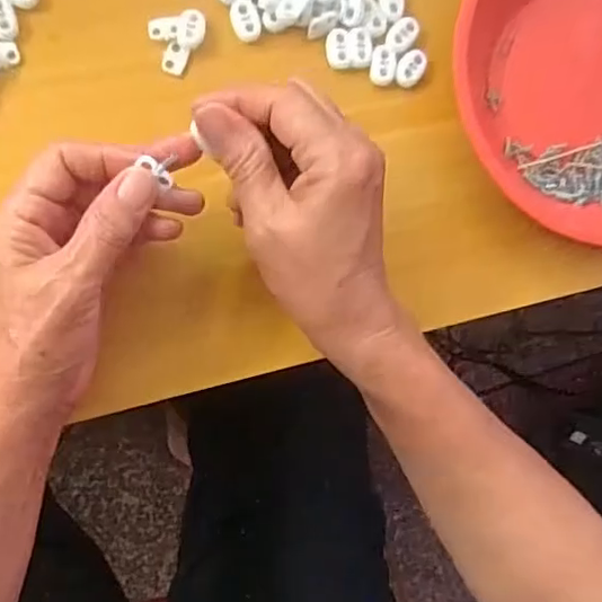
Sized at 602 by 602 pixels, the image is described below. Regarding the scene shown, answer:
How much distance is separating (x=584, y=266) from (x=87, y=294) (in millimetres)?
297

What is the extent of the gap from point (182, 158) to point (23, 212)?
7.9cm

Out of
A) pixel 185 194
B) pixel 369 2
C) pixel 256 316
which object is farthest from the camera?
pixel 369 2

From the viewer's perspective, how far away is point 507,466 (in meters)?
0.32

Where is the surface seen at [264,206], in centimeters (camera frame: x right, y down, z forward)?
(-1.9, -4.0, 29.4)

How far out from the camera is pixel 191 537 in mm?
483

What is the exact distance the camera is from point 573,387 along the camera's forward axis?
0.61 metres

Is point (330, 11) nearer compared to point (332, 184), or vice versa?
point (332, 184)

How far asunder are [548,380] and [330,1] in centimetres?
40.0

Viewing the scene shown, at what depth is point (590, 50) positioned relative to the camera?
45.0cm

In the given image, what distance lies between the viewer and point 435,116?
1.328ft

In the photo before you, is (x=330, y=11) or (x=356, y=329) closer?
(x=356, y=329)

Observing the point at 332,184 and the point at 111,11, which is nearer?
the point at 332,184

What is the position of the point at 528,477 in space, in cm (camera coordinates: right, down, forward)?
(11.1, 9.2, 32.3)

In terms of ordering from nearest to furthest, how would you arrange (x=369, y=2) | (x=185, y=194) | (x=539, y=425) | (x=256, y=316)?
1. (x=185, y=194)
2. (x=256, y=316)
3. (x=369, y=2)
4. (x=539, y=425)

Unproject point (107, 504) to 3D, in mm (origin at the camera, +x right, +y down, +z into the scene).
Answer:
(-270, 283, 804)

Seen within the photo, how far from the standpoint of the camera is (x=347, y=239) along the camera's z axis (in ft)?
0.96

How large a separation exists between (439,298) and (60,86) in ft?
0.82

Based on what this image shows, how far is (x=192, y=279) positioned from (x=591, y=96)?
0.906 feet

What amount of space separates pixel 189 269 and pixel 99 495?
1.862ft

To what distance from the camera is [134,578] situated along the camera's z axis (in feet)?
2.59

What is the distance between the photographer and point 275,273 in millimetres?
300

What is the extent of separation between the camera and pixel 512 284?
405 millimetres
